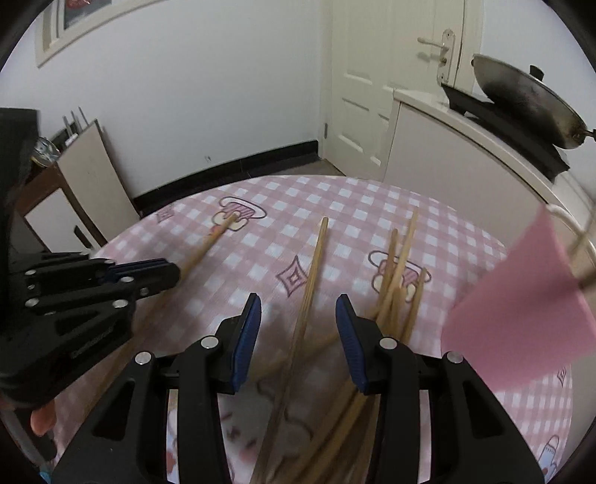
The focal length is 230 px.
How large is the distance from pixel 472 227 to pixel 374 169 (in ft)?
3.624

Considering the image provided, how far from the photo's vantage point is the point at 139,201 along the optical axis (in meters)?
1.262

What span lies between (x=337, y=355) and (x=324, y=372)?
0.045 feet

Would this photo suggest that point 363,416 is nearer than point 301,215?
Yes

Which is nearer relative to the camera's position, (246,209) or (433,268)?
(433,268)

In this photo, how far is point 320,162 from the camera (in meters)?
1.598

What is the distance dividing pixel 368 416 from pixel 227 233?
0.175 m

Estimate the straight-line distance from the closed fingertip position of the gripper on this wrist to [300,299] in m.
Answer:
0.025

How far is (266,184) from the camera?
9.42 inches

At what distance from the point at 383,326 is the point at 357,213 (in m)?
0.110

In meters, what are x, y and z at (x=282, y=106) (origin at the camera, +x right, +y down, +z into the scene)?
(-0.089, -0.874, 1.292)

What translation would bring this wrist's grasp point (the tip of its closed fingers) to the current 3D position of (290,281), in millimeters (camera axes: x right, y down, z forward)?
(-5, -9, 34)

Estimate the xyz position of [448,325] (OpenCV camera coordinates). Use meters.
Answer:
(0.105, 0.057, 0.126)

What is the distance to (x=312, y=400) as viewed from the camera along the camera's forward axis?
110 mm

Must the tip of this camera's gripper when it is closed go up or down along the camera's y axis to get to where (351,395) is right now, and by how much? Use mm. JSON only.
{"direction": "down", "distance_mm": 50}

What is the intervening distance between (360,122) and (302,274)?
1235 mm

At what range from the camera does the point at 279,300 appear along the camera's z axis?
15.4 cm

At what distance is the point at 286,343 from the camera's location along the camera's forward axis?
5.28 inches

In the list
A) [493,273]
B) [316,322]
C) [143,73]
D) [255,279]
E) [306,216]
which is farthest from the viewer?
[143,73]

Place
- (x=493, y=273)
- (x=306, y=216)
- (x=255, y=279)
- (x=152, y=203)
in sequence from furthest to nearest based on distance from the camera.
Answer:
(x=152, y=203) > (x=306, y=216) > (x=255, y=279) > (x=493, y=273)

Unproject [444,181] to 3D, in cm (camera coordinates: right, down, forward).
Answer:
(26.4, -10.9, 33.8)

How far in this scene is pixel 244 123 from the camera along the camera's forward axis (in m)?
1.280

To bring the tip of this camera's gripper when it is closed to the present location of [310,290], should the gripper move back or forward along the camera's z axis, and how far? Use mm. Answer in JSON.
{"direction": "forward", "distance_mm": 25}

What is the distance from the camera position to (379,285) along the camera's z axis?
15.9 cm

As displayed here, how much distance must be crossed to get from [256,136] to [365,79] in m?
0.780

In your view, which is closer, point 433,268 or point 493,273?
point 493,273

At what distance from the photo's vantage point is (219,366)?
66mm
